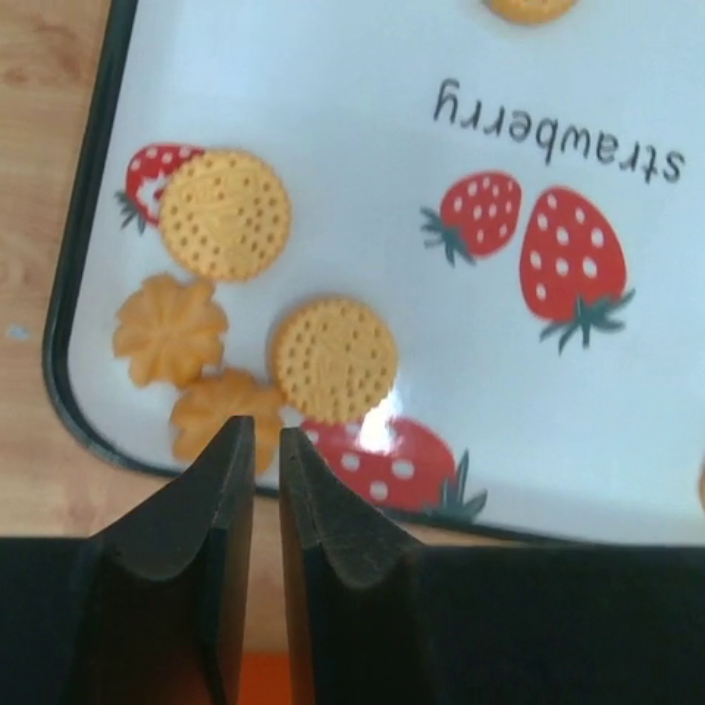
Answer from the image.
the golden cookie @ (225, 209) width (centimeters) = 4.8
